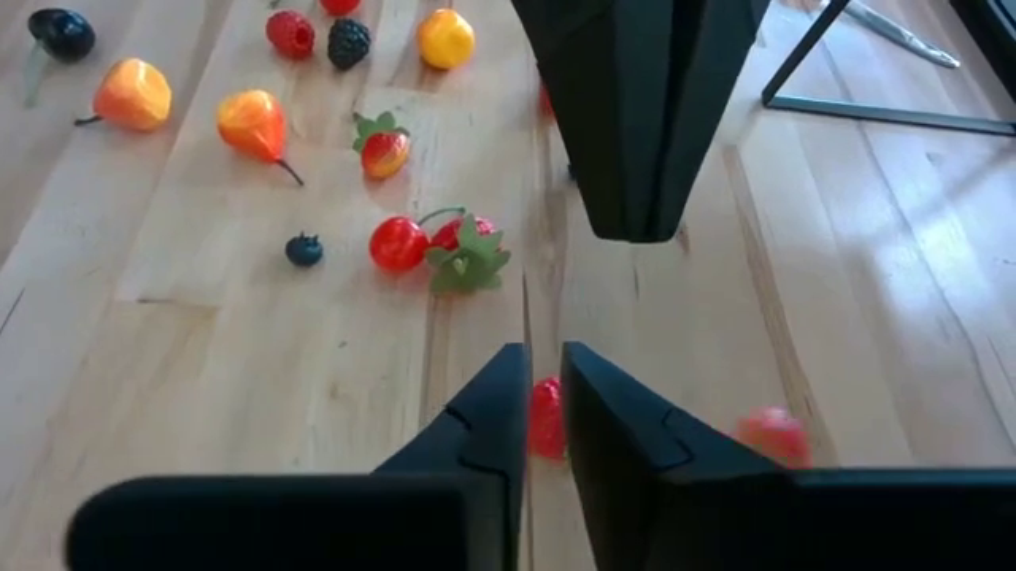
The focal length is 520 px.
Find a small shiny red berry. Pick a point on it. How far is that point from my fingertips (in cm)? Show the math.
Where the fingertips would meet: pixel (551, 373), depth ≈ 10.9 cm
Small shiny red berry: pixel (546, 416), depth ≈ 20.4 cm
Forward = object depth - fingertip depth = 20.4 - 10.9 = 9.5 cm
Right of the fingertips ≈ 0.7 cm
Down from the fingertips ≈ 3.3 cm
Total distance = √(forward² + right² + down²) = √(9.5² + 0.7² + 3.3²) = 10.1 cm
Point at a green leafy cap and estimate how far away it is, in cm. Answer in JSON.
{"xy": [462, 251], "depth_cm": 21.2}
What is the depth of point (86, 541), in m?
0.035
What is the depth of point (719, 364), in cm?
23.5
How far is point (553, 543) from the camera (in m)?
0.191
